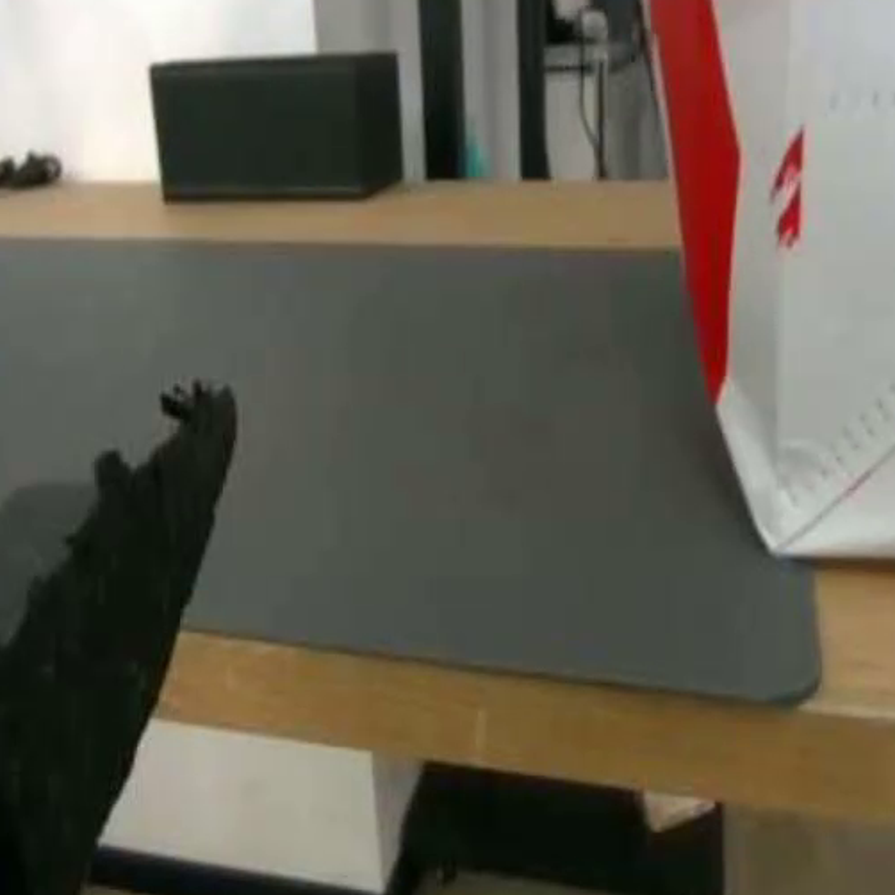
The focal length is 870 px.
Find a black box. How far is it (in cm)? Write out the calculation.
Pixel: (246, 127)
Edge pixels: (157, 132), (400, 123)
Span in pixels = √((400 − 157)² + (132 − 123)²) = 243 px
Real span ≈ 22.3 cm
Distance from the camera = focal length × real span / span in pixels = 870 × 22.3 / 243 = 79.8 cm
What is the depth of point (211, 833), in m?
1.225
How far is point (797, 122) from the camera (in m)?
0.225
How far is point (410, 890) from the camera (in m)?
1.255
